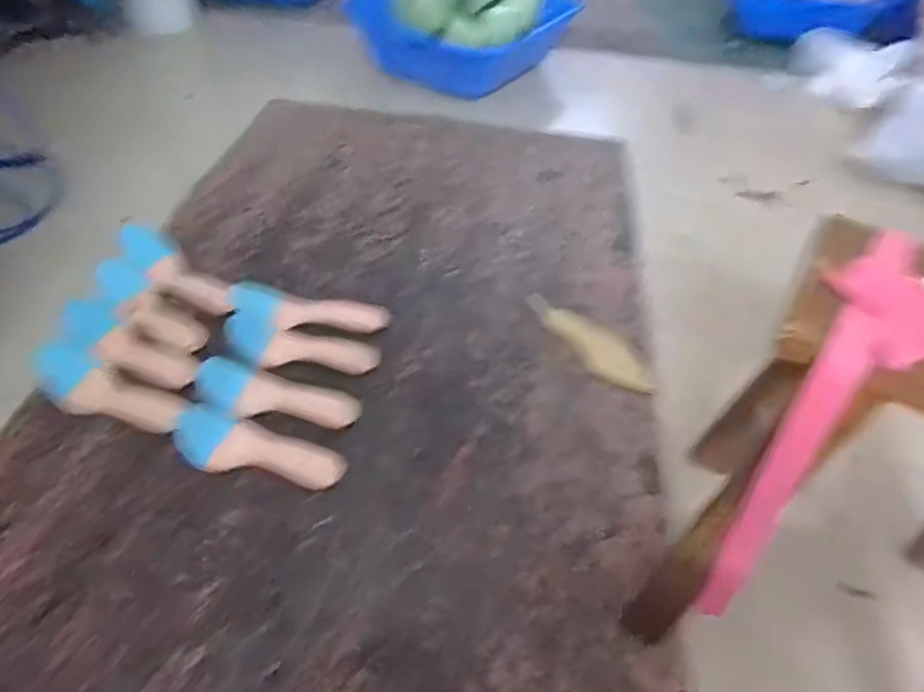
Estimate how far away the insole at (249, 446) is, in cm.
85.8
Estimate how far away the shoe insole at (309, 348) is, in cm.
99.0
